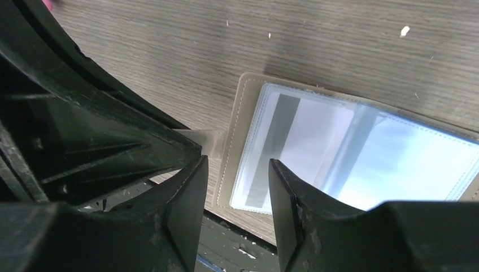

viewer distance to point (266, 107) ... 15 cm.
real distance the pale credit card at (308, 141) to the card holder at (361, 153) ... 3 cm.
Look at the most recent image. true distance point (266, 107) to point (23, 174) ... 12 cm.
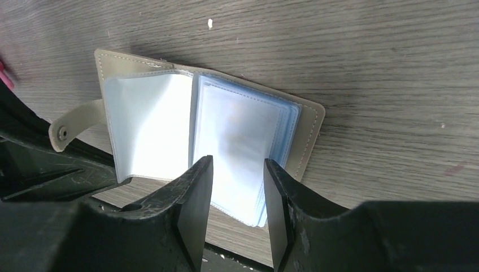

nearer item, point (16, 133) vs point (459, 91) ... Point (459, 91).
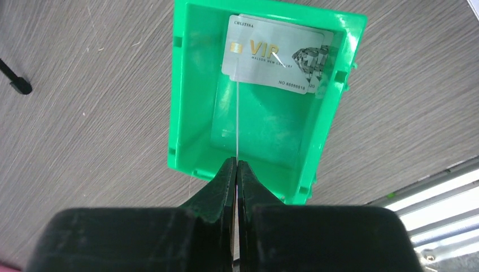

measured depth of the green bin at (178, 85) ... 18 cm.
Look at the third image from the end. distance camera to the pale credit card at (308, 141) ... 16 cm.
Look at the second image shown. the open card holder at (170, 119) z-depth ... 18 cm.
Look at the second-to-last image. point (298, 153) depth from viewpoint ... 15 cm.
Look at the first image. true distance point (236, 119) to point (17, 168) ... 11 cm.
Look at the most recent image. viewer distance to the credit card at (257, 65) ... 23 cm.
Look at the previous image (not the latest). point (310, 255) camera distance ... 6 cm.
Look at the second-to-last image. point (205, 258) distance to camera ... 25 cm.
